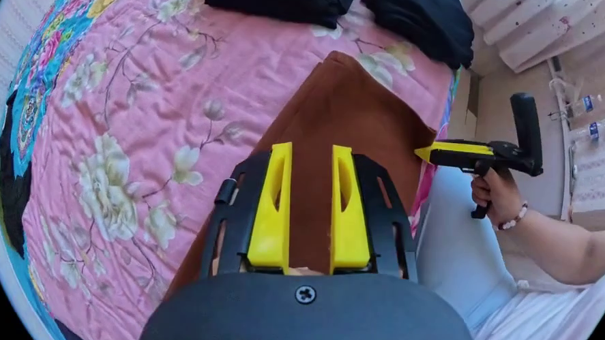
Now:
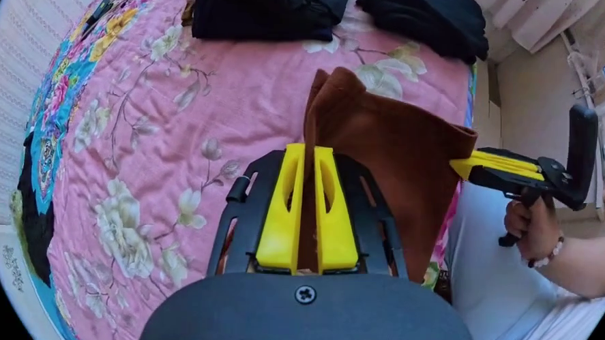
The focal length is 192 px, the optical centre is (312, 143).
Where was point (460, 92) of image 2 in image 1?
[442, 91]
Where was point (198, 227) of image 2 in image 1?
[193, 183]
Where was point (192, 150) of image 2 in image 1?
[194, 109]
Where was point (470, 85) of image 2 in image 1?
[451, 87]
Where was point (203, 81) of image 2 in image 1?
[211, 45]
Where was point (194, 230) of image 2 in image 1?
[188, 187]
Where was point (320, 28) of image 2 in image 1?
[328, 16]
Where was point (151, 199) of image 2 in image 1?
[143, 156]
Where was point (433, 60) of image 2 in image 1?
[422, 60]
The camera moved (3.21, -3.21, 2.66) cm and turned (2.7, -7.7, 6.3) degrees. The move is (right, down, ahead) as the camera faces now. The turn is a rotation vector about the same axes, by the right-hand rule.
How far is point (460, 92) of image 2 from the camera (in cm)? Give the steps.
Match in image 1: (442, 91)
Lens distortion: too large to triangulate
Estimated depth ≈ 28.2 cm
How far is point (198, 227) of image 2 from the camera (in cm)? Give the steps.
Match in image 1: (193, 183)
Lens distortion: too large to triangulate
Estimated depth ≈ 22.4 cm
